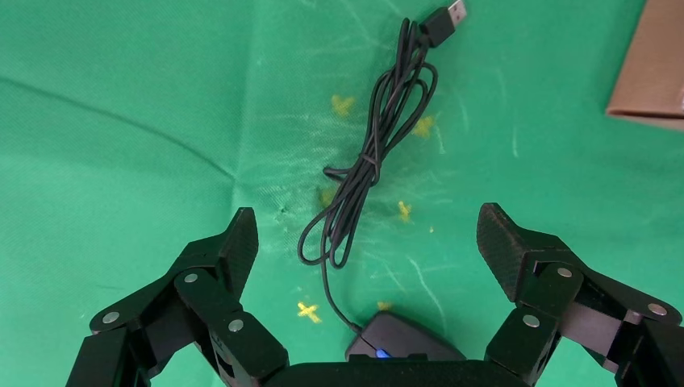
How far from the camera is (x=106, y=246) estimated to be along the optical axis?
211 millimetres

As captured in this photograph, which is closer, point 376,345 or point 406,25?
point 406,25

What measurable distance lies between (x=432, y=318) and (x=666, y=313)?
0.205 meters

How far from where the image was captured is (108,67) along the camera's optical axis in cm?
18.4

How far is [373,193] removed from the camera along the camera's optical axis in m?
0.237

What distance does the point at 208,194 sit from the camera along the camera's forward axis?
0.214 metres

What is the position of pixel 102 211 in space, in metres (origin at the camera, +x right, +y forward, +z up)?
(-0.142, 0.205, -0.008)

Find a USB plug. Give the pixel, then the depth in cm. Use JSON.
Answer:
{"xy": [445, 21], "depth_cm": 20.6}

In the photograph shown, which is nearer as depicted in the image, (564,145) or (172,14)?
(172,14)

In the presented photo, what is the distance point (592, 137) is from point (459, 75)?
0.122 meters

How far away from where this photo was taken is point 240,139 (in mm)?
209

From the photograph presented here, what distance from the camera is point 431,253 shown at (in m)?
0.261

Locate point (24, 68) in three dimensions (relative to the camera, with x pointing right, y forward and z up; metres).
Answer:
(-0.162, 0.177, 0.066)

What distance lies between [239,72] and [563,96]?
0.219 metres

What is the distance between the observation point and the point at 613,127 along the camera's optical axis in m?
0.263

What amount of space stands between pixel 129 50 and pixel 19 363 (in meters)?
0.208

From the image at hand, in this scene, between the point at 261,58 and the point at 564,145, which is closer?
the point at 261,58

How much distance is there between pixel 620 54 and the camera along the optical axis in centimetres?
24.6
